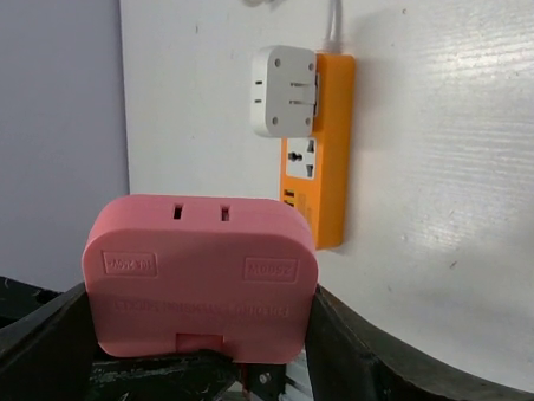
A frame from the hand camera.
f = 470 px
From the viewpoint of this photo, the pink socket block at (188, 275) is 128 millimeters away.
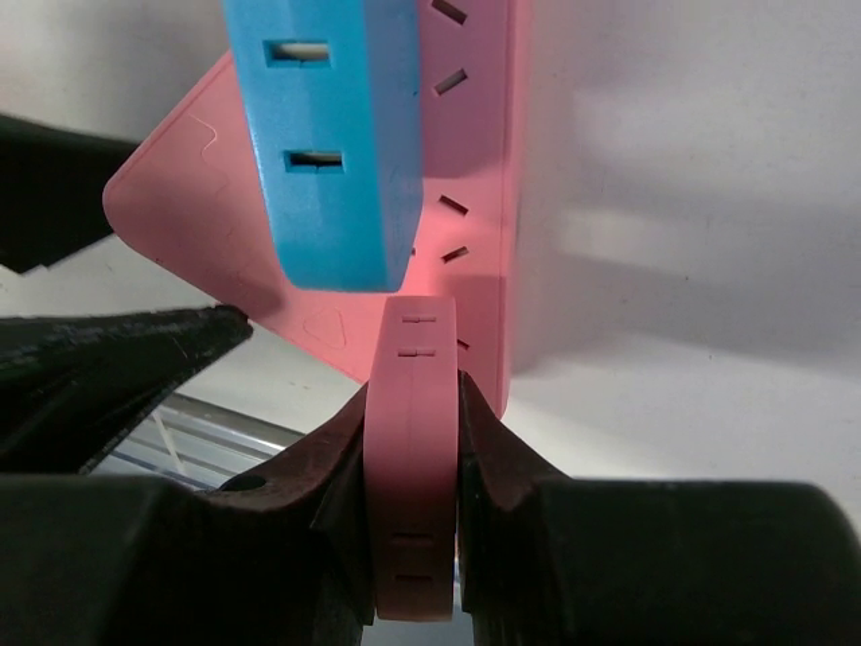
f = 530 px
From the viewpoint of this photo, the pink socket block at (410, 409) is 92 millimeters away.
